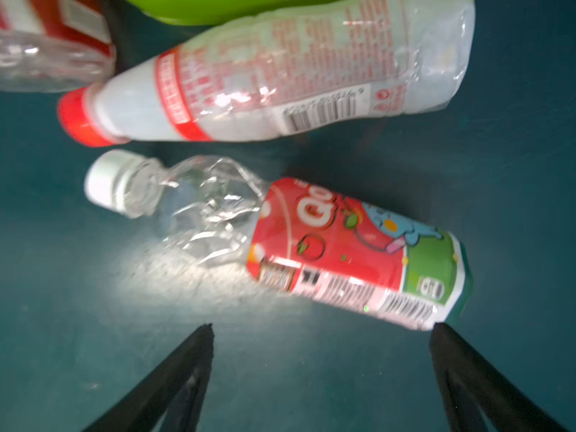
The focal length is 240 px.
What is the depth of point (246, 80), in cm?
10.5
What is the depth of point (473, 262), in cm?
19.6
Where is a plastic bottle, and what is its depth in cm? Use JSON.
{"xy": [286, 71], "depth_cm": 10.2}
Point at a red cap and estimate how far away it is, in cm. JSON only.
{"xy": [77, 120], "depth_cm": 12.4}
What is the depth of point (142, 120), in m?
0.117
